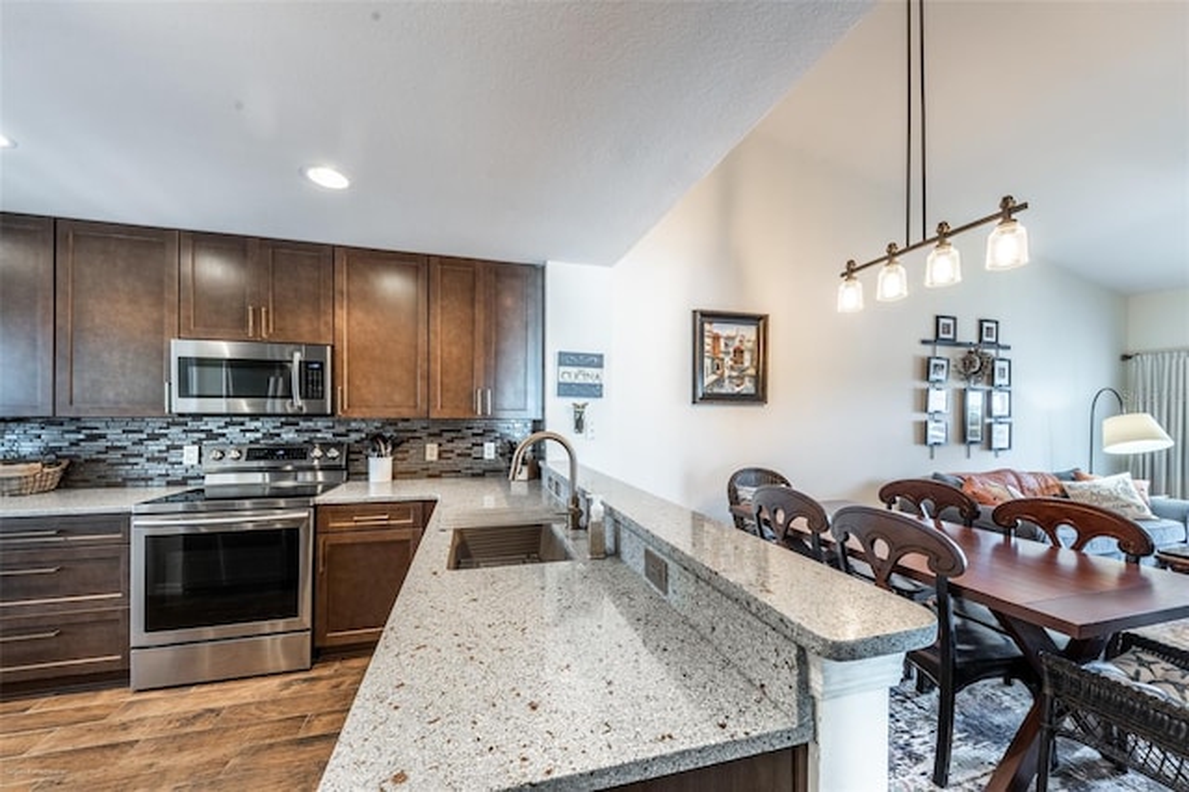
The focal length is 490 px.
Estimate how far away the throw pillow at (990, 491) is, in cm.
387.3
